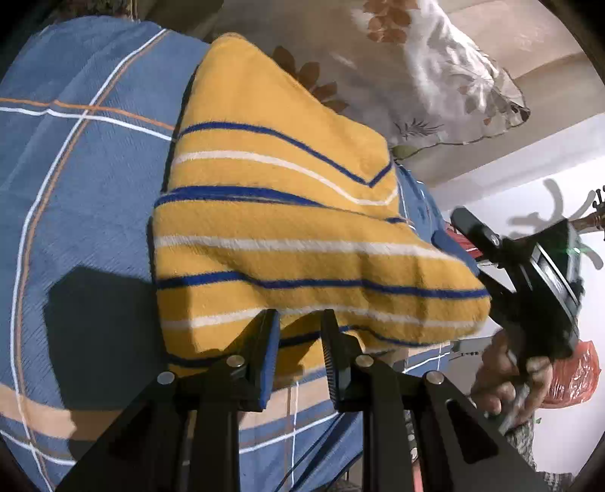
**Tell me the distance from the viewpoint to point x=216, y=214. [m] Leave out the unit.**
0.099

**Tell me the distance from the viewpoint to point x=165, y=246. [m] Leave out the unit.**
0.097

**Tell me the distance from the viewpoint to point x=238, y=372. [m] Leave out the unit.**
0.071

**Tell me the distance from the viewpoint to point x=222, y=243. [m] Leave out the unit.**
0.101

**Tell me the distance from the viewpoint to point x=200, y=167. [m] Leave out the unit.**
0.107

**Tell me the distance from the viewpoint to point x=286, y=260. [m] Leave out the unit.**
0.109

